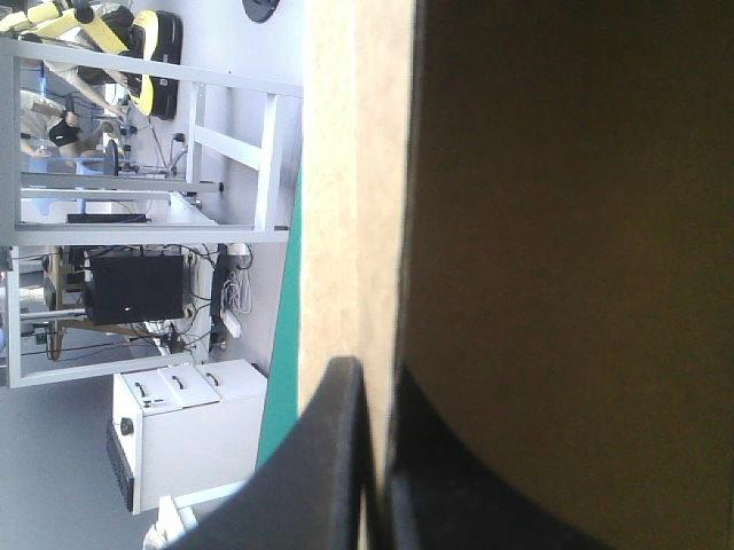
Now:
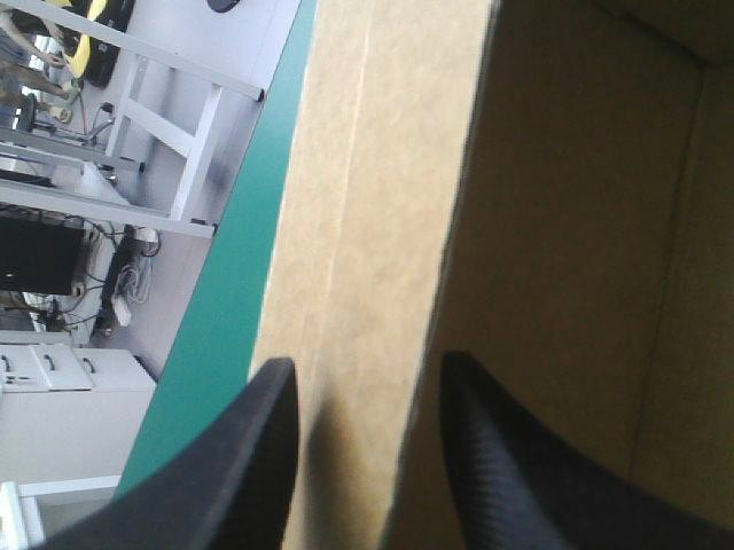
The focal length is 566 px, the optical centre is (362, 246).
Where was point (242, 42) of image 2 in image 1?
[287, 45]
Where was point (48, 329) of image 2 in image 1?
[172, 351]
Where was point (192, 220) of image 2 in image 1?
[275, 228]
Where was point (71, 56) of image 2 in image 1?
[138, 97]
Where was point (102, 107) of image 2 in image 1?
[174, 138]
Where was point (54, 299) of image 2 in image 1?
[171, 323]
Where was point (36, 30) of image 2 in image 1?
[102, 80]
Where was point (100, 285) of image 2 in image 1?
[207, 304]
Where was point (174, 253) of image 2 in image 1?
[267, 262]
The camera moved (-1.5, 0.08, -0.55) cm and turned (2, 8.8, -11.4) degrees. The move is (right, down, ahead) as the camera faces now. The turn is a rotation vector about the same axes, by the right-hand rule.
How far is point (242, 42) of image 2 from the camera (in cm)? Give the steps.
In image 1: (287, 45)
Lens distortion: small
With the camera's turn undone = (287, 45) rotated by (-2, -8.8, 11.4) degrees = (239, 42)
Disparity in x = 239 - 242 = -3 px, too small to triangulate
Depth ≈ 233.9 cm
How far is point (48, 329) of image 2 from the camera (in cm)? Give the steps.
In image 1: (172, 351)
Lens distortion: small
With the camera's turn undone = (172, 351) rotated by (-2, -8.8, 11.4) degrees = (47, 328)
Disparity in x = 47 - 48 = -1 px, too small to triangulate
Depth ≈ 300.1 cm
